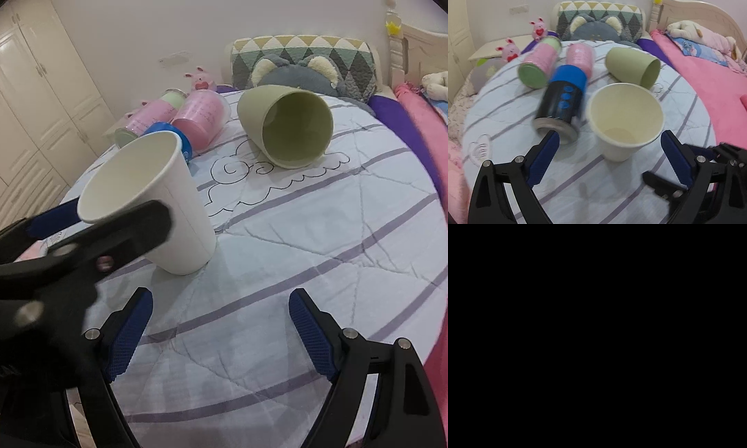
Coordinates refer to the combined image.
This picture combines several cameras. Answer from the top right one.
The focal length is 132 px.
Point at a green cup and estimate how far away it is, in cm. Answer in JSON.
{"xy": [633, 68], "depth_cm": 22.6}
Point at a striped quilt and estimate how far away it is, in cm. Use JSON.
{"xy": [612, 184], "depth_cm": 13.7}
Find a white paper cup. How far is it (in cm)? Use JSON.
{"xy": [624, 120], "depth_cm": 16.3}
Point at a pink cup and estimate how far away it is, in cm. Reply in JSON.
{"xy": [580, 58], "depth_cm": 23.9}
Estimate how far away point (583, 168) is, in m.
0.150
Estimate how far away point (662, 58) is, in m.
0.717
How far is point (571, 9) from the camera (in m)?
0.837
